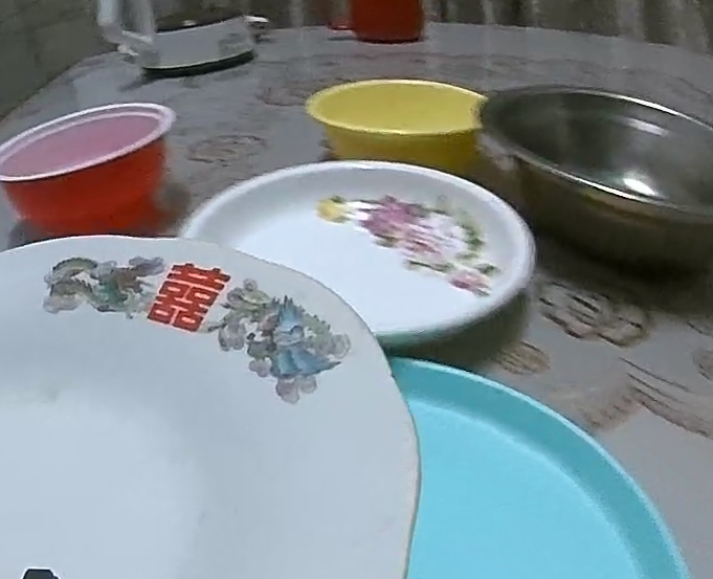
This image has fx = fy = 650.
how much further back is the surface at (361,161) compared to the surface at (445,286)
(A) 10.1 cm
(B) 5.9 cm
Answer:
B
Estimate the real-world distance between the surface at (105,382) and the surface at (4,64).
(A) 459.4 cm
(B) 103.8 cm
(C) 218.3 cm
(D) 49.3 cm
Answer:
C
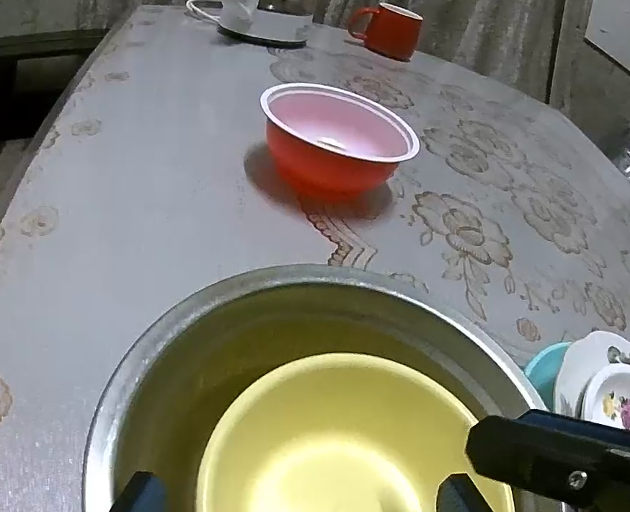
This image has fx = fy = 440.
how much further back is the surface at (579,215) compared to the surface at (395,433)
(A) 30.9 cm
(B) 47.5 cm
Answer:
A
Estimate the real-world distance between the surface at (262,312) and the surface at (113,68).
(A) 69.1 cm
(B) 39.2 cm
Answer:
B
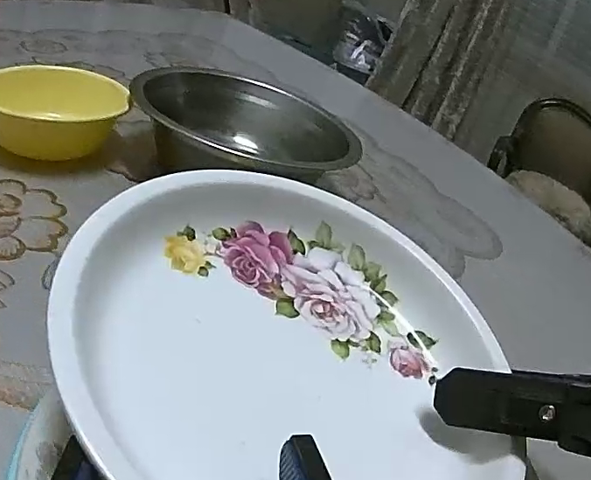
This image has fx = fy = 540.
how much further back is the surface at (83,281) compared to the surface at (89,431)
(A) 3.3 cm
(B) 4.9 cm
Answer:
A
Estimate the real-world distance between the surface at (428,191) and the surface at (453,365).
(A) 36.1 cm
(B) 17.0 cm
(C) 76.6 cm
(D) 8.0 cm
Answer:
A
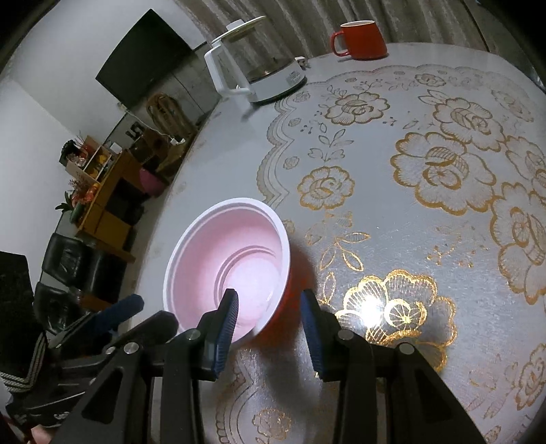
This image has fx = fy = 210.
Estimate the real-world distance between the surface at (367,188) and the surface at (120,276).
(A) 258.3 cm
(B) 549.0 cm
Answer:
A
